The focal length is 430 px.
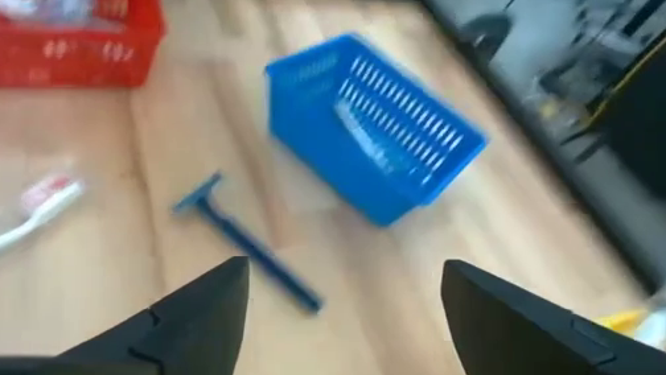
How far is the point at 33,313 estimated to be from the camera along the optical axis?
0.213m

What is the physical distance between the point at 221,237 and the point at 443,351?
0.164 m

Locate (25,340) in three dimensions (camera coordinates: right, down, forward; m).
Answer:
(-0.154, 0.076, 0.204)

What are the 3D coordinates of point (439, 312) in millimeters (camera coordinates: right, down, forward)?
(74, 87, 299)

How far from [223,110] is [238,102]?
0.017 metres

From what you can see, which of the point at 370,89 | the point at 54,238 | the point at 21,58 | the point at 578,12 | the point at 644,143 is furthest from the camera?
the point at 578,12

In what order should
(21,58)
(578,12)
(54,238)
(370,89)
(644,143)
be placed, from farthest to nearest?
(578,12) → (644,143) → (370,89) → (21,58) → (54,238)

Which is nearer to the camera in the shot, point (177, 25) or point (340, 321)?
point (340, 321)

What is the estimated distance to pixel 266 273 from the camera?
27.2cm

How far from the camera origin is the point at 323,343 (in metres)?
0.256

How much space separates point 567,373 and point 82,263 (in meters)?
0.249

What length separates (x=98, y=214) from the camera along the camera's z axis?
0.258 m

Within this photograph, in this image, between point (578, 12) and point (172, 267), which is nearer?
point (172, 267)

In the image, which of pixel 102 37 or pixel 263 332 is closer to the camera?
pixel 263 332

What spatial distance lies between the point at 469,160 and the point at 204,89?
222 mm

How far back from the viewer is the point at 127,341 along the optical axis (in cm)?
6.2

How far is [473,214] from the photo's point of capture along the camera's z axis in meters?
0.373

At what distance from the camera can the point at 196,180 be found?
29.9 cm

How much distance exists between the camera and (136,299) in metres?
0.235

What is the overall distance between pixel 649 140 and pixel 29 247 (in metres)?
2.355

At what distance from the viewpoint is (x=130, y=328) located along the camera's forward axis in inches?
2.59

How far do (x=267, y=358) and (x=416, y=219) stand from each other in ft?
0.543

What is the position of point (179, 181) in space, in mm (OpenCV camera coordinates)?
(-107, -4, 293)
